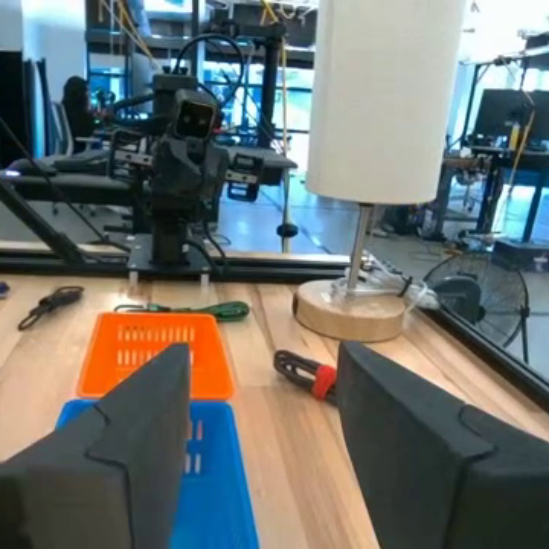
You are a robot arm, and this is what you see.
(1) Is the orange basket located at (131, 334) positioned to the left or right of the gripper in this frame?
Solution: Left.
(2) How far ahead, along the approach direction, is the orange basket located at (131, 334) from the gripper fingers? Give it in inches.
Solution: Roughly 13.0 inches.
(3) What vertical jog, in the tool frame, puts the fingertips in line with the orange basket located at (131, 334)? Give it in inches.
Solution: Down: 6.4 inches.
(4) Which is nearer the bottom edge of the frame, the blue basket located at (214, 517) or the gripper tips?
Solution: The blue basket located at (214, 517).
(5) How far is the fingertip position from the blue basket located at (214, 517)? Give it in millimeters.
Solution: Roughly 209 millimeters.
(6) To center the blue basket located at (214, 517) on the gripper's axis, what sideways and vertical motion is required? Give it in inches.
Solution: Left: 0.6 inches / down: 6.8 inches.
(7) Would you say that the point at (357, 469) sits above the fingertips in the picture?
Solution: No.
